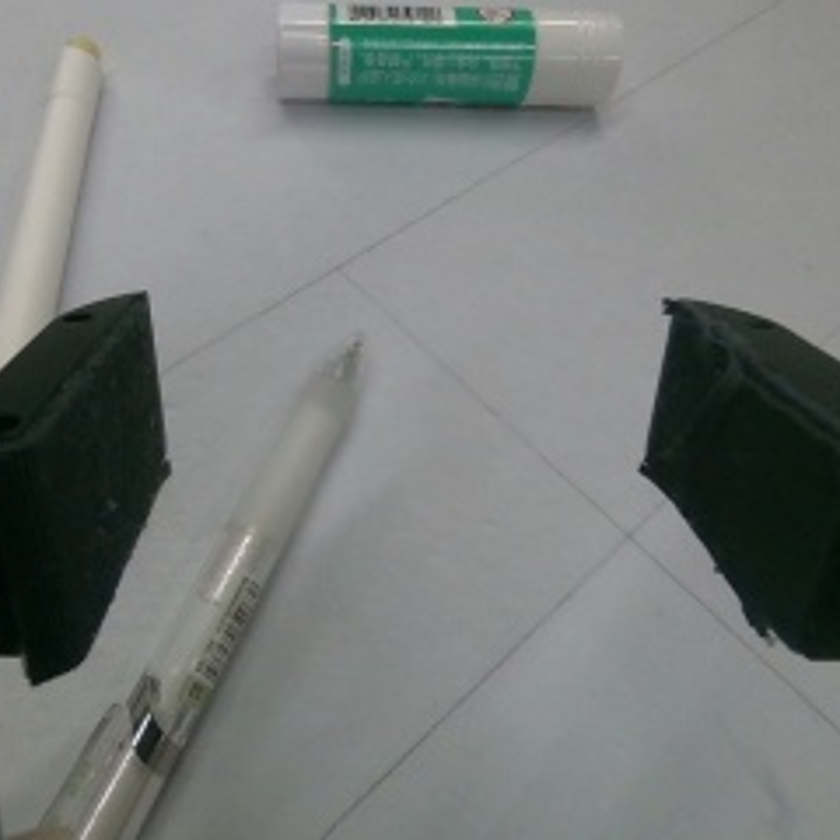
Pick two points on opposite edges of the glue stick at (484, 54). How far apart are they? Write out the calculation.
Actual size: about 9.4 cm
Opposite edges: (278, 50), (621, 57)
Size in the image = sqrt((621 - 278)^2 + (57 - 50)^2) = 343 px
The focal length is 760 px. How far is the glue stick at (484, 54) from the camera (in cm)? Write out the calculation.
Distance from the camera = focal length * actual size / size in the image = 760 * 9.4 / 343 = 20.8 cm
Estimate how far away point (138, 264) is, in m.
0.186
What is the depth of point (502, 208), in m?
0.204
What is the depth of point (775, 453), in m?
0.083
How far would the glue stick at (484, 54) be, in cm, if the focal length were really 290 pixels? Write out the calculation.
Distance from the camera = focal length * actual size / size in the image = 290 * 9.4 / 343 = 7.9 cm
